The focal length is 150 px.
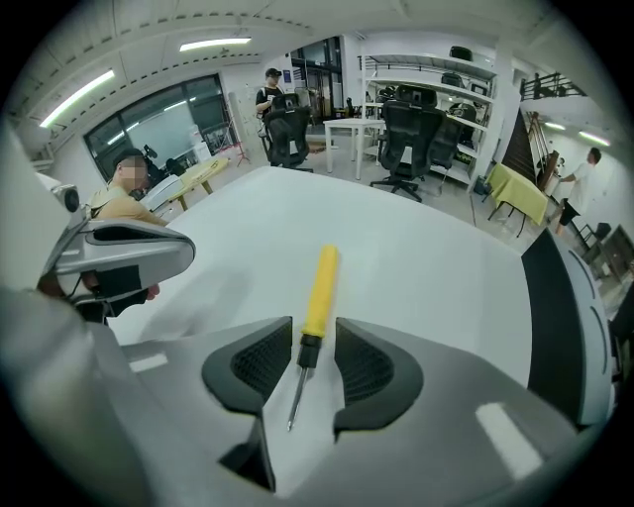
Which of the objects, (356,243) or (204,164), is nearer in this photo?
(356,243)

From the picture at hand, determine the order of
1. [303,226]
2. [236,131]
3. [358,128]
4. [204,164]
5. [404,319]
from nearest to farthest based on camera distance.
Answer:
[404,319] < [303,226] < [204,164] < [358,128] < [236,131]

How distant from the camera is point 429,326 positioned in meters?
0.11

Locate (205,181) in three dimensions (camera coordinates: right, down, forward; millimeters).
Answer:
(-758, -454, 846)

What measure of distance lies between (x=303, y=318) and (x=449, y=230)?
23.7 cm

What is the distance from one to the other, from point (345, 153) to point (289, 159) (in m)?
1.73

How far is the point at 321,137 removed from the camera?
3223mm

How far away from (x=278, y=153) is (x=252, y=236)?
72.86 inches

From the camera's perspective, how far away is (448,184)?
5.862ft

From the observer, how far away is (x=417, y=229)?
18.9 cm

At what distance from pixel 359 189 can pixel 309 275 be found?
0.20 metres

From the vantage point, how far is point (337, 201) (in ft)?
0.82

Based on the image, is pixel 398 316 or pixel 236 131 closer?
pixel 398 316

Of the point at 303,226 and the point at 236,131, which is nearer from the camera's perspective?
the point at 303,226

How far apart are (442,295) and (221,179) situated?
3608 mm

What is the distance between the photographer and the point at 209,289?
0.536 feet

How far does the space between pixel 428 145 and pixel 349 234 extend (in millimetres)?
1507

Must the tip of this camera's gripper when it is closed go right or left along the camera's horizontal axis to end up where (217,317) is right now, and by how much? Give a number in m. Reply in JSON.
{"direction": "left", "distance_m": 0.102}

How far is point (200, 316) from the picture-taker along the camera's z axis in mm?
141

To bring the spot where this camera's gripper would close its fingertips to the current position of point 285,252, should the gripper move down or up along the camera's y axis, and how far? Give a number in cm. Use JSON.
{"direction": "up", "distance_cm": 4.7}

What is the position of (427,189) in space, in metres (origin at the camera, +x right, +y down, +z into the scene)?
(1.522, -0.786, 1.680)

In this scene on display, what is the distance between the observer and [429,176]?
6.321 ft

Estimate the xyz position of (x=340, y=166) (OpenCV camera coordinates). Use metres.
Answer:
(0.423, -1.374, 2.351)

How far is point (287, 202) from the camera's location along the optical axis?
264 millimetres

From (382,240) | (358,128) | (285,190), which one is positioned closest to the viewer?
(382,240)

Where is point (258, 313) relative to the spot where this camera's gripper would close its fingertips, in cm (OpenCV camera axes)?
(-5.2, 1.5, 3.5)

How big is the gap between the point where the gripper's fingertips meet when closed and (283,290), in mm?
57
